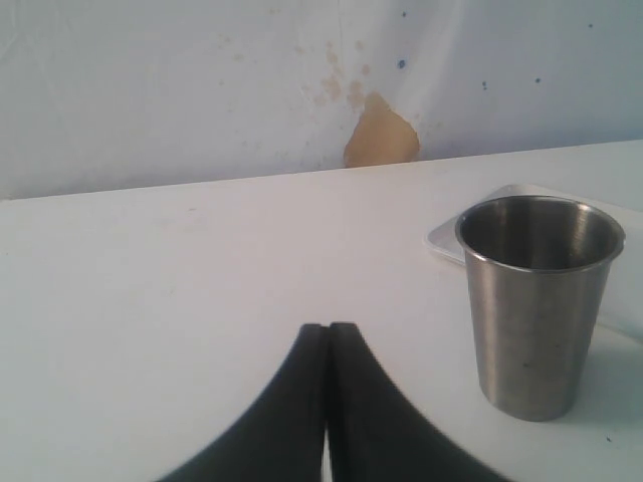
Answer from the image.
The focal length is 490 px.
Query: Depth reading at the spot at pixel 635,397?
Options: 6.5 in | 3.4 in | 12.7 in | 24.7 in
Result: 12.7 in
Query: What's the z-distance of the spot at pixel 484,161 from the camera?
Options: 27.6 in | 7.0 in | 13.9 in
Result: 27.6 in
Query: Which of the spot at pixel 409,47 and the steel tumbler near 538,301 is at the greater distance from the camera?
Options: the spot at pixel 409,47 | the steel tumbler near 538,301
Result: the spot at pixel 409,47
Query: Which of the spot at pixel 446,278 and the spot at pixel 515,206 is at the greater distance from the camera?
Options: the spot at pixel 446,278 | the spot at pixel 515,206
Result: the spot at pixel 446,278
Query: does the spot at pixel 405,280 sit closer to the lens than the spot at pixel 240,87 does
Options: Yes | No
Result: Yes
